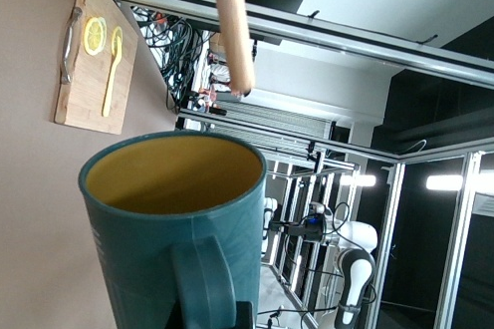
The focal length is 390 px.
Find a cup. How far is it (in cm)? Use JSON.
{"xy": [174, 197], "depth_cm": 21.0}
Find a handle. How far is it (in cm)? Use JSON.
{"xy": [234, 38], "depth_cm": 13.7}
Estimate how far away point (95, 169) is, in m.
0.166
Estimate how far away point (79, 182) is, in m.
0.151
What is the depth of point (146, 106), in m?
1.200
